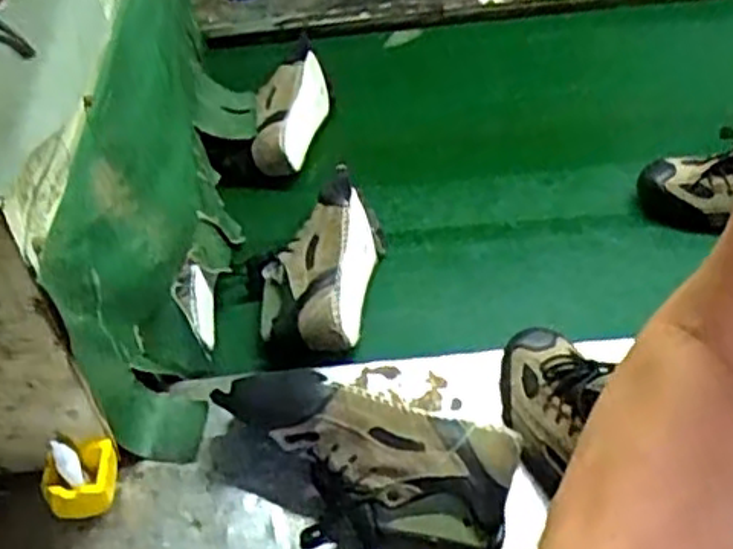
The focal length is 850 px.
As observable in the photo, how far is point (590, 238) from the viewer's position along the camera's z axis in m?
1.061

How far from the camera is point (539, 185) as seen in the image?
116.6 cm

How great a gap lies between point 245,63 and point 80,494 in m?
0.807

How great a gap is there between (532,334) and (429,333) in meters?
0.130

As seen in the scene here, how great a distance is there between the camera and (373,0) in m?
1.453

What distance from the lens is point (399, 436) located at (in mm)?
769

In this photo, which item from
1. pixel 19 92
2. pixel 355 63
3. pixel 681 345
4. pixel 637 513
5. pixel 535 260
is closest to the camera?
pixel 637 513

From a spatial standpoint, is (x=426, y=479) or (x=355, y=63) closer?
(x=426, y=479)

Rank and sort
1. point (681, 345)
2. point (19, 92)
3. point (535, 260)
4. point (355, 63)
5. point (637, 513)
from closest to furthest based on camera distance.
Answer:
point (637, 513) < point (681, 345) < point (19, 92) < point (535, 260) < point (355, 63)

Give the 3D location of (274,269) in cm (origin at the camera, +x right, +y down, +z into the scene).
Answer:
(-11.2, -0.6, 102.6)

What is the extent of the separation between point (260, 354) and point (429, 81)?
564 mm

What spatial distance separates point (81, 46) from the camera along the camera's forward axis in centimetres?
83.8

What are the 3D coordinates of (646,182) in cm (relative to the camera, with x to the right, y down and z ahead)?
(36.1, -11.9, 112.2)

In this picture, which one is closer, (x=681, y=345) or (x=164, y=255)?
(x=681, y=345)

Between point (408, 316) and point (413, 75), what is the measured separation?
51.2 centimetres

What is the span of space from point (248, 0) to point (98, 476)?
0.962 meters

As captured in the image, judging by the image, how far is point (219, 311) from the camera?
3.368ft

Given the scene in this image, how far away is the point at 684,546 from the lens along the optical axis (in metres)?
0.352

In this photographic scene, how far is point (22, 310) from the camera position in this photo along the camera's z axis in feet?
2.225

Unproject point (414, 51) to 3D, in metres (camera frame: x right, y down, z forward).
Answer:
(0.078, -0.369, 1.411)

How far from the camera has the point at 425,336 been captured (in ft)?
3.172

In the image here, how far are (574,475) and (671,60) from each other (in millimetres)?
1156

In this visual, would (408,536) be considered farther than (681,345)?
Yes
